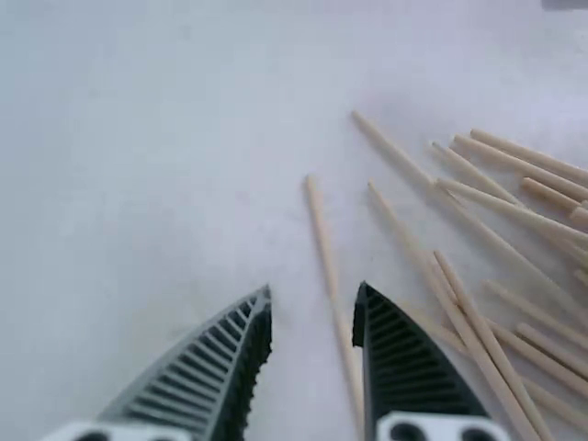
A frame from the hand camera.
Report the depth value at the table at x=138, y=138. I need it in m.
0.228 meters from the camera.
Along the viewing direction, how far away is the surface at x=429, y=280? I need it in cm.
It's about 17.3 centimeters away.
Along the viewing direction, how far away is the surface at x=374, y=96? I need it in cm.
About 21.3 centimeters.
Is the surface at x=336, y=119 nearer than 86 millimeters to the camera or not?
No.
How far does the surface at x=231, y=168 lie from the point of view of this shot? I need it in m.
Approximately 0.210 meters.
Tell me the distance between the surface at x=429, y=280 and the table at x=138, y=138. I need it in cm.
Looks like 16.5 centimeters.
